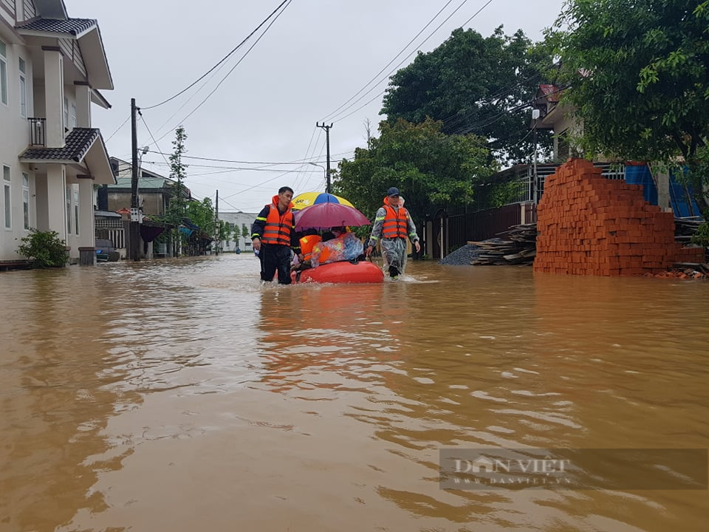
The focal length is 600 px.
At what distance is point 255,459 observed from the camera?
2158 millimetres

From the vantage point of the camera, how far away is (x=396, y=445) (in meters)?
2.30

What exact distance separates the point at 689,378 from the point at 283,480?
2468 mm

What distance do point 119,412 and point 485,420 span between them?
5.43 ft

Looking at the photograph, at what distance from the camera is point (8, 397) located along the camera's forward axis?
3.03 m

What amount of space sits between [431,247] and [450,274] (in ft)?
60.4

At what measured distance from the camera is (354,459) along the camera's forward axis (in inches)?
85.1

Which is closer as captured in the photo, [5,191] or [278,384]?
[278,384]

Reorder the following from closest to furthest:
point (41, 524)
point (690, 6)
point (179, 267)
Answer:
point (41, 524) < point (690, 6) < point (179, 267)

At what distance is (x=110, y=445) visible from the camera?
232 centimetres

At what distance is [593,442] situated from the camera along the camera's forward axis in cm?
230

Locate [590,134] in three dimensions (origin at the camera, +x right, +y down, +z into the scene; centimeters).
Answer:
(532, -297, 1351)

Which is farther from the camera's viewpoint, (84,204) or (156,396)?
(84,204)

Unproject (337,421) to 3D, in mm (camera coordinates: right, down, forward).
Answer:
(-75, 675, 2600)

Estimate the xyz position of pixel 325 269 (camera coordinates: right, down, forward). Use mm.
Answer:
(-536, 61, 10992)

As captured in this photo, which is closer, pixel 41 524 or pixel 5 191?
pixel 41 524

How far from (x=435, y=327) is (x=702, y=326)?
233 cm

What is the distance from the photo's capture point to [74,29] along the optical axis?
1850 cm

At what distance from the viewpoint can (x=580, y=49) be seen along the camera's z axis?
483 inches

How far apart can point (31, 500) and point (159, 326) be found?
3783mm

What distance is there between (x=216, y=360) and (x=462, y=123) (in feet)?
101

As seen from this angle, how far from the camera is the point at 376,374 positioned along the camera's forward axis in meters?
3.46

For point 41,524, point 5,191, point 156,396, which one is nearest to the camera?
point 41,524
